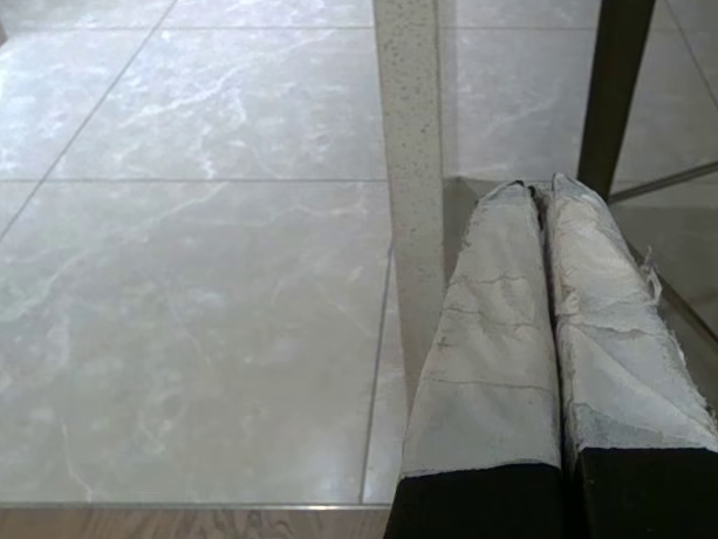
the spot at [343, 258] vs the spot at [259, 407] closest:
the spot at [259, 407]
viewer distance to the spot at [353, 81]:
159cm
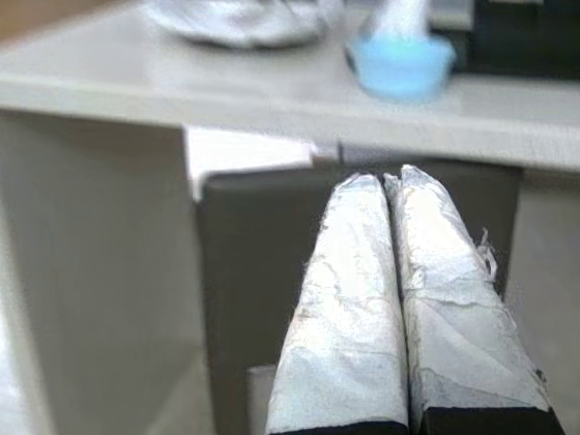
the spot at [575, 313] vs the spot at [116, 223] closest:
the spot at [116, 223]
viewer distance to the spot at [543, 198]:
242cm
